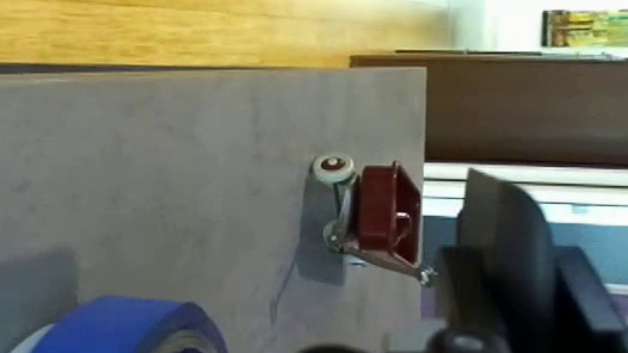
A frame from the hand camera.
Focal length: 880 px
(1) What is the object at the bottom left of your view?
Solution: A roll of blue tape
(2) Which is nearer to us in this shot, point 576,134 or point 43,2?
Solution: point 43,2
(3) Point 12,214 is how far from the camera?
Solution: 212 millimetres
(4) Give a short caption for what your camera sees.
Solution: Toy wagon on a grey tabletop
(5) Depth reading at point 560,11?
Solution: 5370 millimetres
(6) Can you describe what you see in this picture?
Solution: A small red toy wagon with white wheels sits on a grey surface near a roll of blue tape, with a yellowish wooden surface along the top and part of a dark gripper at the right.
(7) what is distance of the small red toy wagon seen at 382,209 to the camera
Solution: 445 millimetres
